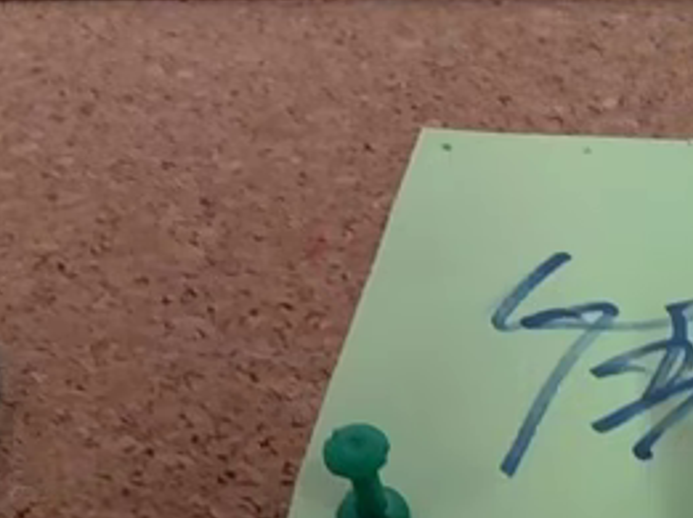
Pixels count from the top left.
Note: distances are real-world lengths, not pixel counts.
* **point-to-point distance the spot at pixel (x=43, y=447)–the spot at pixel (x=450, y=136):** 7.6 cm
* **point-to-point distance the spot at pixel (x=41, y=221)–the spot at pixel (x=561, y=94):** 8.1 cm
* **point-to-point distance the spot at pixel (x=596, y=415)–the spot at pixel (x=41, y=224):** 8.1 cm
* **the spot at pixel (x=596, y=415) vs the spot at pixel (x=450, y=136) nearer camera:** The spot at pixel (x=596, y=415)
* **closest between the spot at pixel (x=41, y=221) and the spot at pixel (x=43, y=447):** The spot at pixel (x=43, y=447)
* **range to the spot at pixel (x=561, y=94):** 16.6 cm
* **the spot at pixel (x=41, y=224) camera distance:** 15.1 cm
